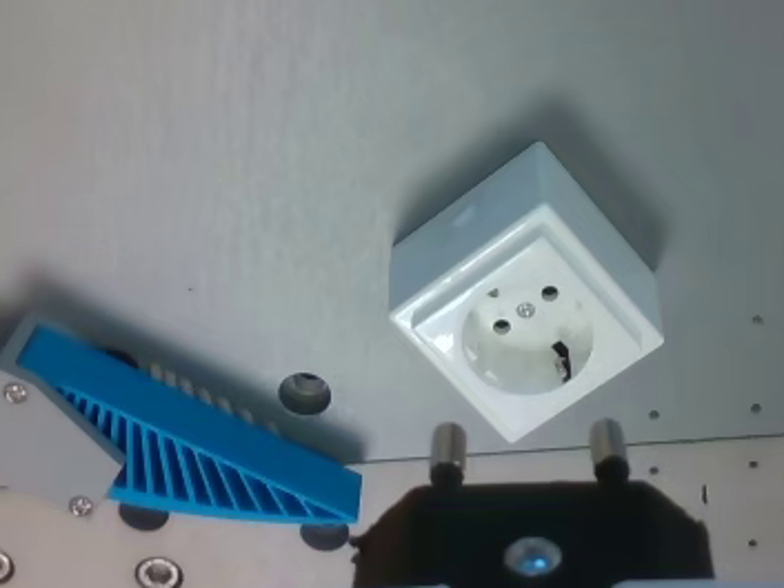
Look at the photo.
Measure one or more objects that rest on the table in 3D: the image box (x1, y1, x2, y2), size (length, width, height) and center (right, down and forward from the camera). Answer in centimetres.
white power socket: [391, 144, 664, 442]; [6.3, 6.3, 5.1]; [4.2, -0.4, 42.1] cm
blue plastic bracket: [18, 324, 362, 524]; [12.0, 3.6, 3.6]; [-7.0, 5.0, 47.1] cm

